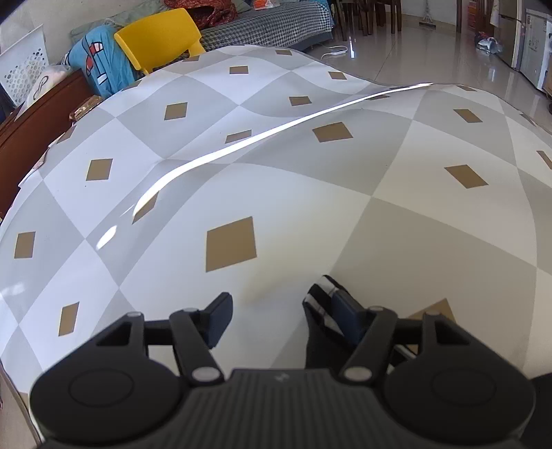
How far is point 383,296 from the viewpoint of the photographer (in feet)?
0.535

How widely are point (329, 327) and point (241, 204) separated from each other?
14.0 cm

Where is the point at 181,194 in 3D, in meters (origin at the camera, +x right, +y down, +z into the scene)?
(-0.113, -0.049, 0.275)

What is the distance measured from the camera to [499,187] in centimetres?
20.6

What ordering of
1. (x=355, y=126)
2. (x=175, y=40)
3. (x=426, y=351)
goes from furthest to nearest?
(x=175, y=40), (x=355, y=126), (x=426, y=351)

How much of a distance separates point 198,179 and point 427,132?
0.992 ft

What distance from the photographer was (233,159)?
1.019ft

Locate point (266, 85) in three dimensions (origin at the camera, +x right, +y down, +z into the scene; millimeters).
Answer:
(-33, -337, 499)

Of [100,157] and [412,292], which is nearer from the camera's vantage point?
[412,292]

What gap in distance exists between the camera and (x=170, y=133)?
419 mm

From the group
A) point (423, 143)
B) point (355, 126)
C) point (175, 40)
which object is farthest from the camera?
point (175, 40)

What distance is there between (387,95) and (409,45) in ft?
6.833

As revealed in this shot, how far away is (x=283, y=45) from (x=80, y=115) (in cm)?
111.6

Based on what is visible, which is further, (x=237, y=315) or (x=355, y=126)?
(x=355, y=126)

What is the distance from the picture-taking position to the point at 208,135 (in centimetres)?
42.2

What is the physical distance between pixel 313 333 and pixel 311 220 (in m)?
0.095

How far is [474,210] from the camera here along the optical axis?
188mm

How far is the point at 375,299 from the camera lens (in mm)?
163

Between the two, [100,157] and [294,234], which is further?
[100,157]

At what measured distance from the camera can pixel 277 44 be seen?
1.050 m

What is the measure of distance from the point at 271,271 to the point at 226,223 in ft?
0.220

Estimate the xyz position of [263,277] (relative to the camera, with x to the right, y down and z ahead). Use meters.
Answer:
(-0.013, 0.030, 0.189)

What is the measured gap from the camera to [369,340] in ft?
0.244
